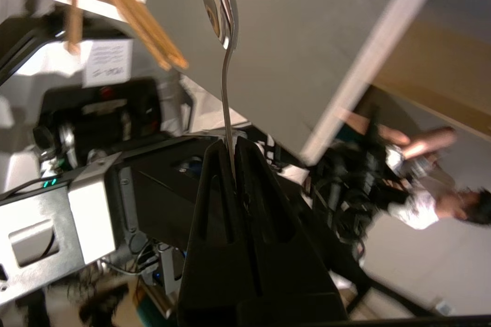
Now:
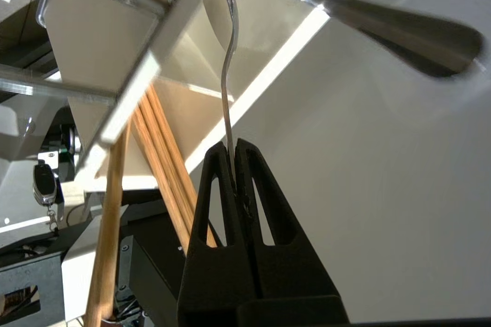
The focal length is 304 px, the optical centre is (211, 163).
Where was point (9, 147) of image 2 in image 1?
[7, 140]
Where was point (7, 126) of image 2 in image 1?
[1, 120]
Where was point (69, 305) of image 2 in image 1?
[85, 246]
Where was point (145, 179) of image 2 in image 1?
[111, 7]
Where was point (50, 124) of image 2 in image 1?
[40, 108]
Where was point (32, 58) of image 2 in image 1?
[15, 51]
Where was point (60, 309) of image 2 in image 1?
[77, 251]
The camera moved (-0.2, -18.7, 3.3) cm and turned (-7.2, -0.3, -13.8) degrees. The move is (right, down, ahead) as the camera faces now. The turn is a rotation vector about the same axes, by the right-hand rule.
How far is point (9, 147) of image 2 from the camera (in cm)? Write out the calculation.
Match in image 1: (7, 140)
Lens distortion: small
Without the rotation = (7, 140) rotated by (7.2, 0.3, 13.8) degrees = (20, 52)
Parallax in y = 52 - 147 = -95 px
Pixels from centre = 52 - 163 = -111 px
Depth = (focal length * move down - pixels from centre * move ahead) / parallax = (304 * (-18.7) - (-111) * 3.3) / (-95) = (-5684.8 - (-366.3)) / (-95) = -5318.5 / (-95) = 56.0 cm
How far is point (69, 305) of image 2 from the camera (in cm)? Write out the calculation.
Match in image 1: (85, 246)
Lens distortion: small
Without the rotation = (85, 246) rotated by (7.2, 0.3, 13.8) degrees = (78, 175)
Parallax in y = 175 - 305 = -130 px
Pixels from centre = 175 - 163 = 12 px
Depth = (focal length * move down - pixels from centre * move ahead) / parallax = (304 * (-18.7) - 12 * 3.3) / (-130) = (-5684.8 - 39.6) / (-130) = -5724.4 / (-130) = 44.0 cm
